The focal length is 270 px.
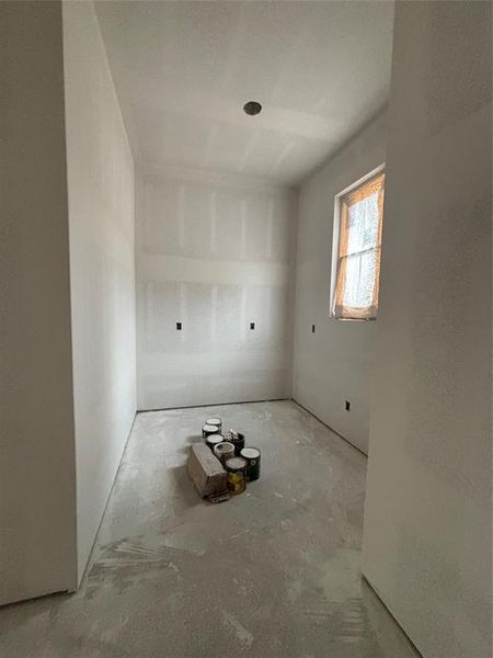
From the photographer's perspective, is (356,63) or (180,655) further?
(356,63)

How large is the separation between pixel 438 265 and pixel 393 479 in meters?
0.91

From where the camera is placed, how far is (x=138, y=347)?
3320mm

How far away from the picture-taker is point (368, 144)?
243cm

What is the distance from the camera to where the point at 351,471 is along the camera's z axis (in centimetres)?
223

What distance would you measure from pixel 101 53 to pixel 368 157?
2.18 metres

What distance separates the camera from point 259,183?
3.50 metres

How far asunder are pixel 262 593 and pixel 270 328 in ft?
9.33

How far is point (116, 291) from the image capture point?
2.17m

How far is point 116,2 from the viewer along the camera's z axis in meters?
1.47

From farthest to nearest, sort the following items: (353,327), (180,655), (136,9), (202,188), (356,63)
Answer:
(202,188), (353,327), (356,63), (136,9), (180,655)

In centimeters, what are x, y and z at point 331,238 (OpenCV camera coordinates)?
(96, -103, 302)

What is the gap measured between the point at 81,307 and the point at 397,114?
5.47ft

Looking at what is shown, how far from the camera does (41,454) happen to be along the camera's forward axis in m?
1.14

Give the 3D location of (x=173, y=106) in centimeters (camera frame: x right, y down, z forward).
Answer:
(-60, -183, 220)

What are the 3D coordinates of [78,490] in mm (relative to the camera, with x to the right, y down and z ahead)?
(-772, 742, 1223)

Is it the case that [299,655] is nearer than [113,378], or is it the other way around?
[299,655]

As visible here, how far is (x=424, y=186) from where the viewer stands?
1032mm

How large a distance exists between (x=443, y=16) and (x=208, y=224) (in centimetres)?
275

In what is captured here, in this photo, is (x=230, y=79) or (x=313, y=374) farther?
(x=313, y=374)

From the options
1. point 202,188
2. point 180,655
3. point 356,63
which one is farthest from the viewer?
point 202,188

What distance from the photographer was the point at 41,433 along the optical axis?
1127mm

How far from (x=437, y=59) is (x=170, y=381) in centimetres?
343
